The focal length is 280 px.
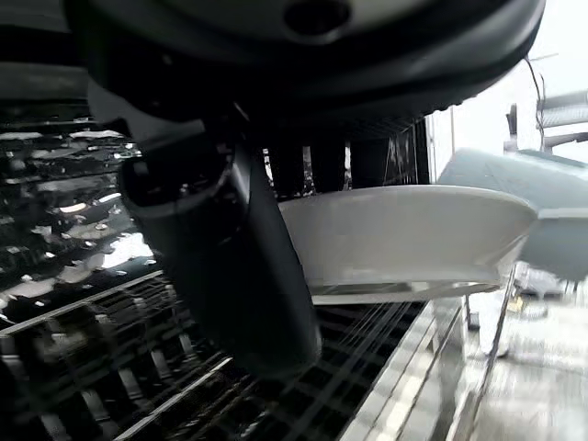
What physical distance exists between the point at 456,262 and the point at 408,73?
0.077 metres

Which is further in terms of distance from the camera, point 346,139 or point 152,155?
point 346,139

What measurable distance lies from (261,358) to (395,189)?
0.067 metres

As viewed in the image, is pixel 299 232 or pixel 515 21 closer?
pixel 515 21

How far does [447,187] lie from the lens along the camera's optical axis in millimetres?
92

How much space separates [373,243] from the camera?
95mm

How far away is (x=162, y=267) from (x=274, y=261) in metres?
0.026

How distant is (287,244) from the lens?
7.2 cm

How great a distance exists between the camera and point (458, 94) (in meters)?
0.052

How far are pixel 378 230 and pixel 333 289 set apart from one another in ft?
0.087

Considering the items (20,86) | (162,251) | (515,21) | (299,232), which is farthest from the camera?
(20,86)

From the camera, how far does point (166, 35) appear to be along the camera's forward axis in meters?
0.042

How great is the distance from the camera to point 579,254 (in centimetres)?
17.7

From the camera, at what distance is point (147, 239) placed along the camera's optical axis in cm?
6.1

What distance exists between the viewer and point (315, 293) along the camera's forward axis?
0.331ft

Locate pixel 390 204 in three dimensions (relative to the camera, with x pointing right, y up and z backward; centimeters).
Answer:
(3.2, 0.8, -9.2)

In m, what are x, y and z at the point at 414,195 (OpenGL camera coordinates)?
(0.040, 0.011, -0.091)

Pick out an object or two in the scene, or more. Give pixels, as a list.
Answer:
- white plate [412, 234]
